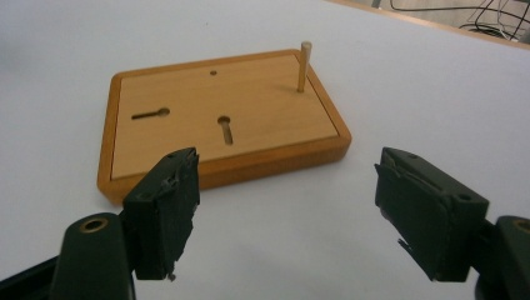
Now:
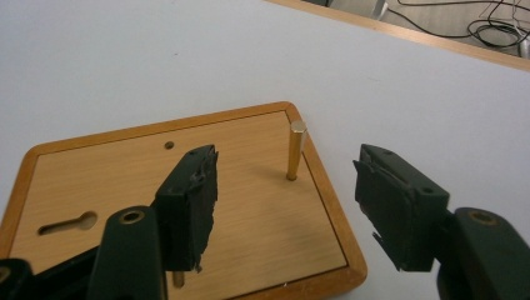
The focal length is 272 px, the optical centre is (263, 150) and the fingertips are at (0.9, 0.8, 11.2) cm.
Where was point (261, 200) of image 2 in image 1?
[280, 102]
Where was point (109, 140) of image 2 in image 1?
[170, 70]
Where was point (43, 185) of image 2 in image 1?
[128, 94]
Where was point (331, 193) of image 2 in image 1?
[328, 99]
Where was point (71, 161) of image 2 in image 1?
[146, 81]
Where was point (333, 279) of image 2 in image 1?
[329, 142]
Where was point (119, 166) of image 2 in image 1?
[180, 84]
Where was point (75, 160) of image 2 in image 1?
[148, 81]
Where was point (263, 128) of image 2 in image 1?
[278, 64]
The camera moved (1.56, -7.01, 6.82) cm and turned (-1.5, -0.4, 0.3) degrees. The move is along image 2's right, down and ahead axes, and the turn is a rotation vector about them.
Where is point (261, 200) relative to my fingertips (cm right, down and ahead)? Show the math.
In image 1: (280, 102)
Lens distortion: small
Corrected for the turn = (280, 102) rotated by (1.5, 0.4, -0.3) degrees = (282, 95)
Disparity in y = 95 − 200 = -105 px
Pixels from centre = 95 − 150 = -55 px
Depth = (focal length × move down − pixels from centre × move ahead) ÷ disparity = (272 × (-7.01) − (-55) × 6.82) ÷ (-105) = (-1906.72 − (-375.1)) ÷ (-105) = -1531.62 ÷ (-105) = 14.6 cm
Right of the camera = (x − centre x) × depth ÷ focal length = (261 − 263) × 14.6 ÷ 272 = -0.1 cm
Down from the camera = (y − centre y) × depth ÷ focal length = (200 − 150) × 14.6 ÷ 272 = 2.7 cm
Offset = (right, down, depth) − fingertips = (-0.1, 2.7, 14.6) − (0.9, 0.8, 11.2) = (-1.0, 1.9, 3.4) cm
If I closed now, would that point be between the fingertips? no
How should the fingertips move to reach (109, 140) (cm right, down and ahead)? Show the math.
In image 1: (170, 70)
Lens distortion: small
Corrected for the turn = (170, 70) rotated by (1.5, 0.4, -0.3) degrees = (171, 63)
Disparity in y = 63 − 140 = -77 px
Pixels from centre = 63 − 150 = -87 px
Depth = (focal length × move down − pixels from centre × move ahead) ÷ disparity = (272 × (-7.01) − (-87) × 6.82) ÷ (-77) = (-1906.72 − (-593.34)) ÷ (-77) = -1313.38 ÷ (-77) = 17.1 cm
Right of the camera = (x − centre x) × depth ÷ focal length = (109 − 263) × 17.1 ÷ 272 = -9.7 cm
Down from the camera = (y − centre y) × depth ÷ focal length = (140 − 150) × 17.1 ÷ 272 = -0.6 cm
Offset = (right, down, depth) − fingertips = (-9.7, -0.6, 17.1) − (0.9, 0.8, 11.2) = (-10.6, -1.4, 5.9) cm
If I closed now, would that point be between the fingertips? no
